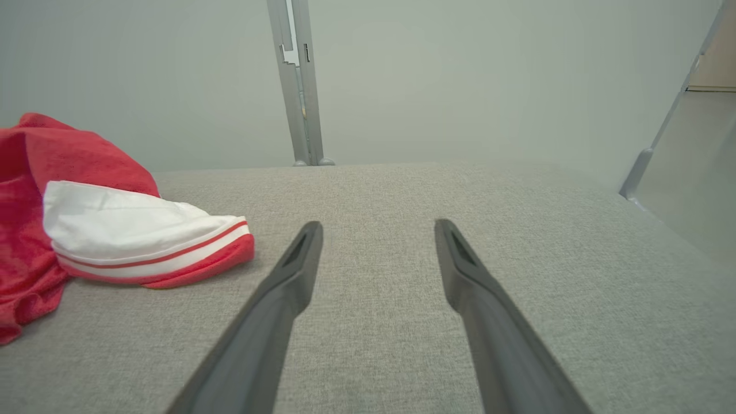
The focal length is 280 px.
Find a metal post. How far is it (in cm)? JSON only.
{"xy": [291, 80], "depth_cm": 63.6}
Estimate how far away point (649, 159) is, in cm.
79.3
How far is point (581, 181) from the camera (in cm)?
38.3
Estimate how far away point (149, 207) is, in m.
0.237
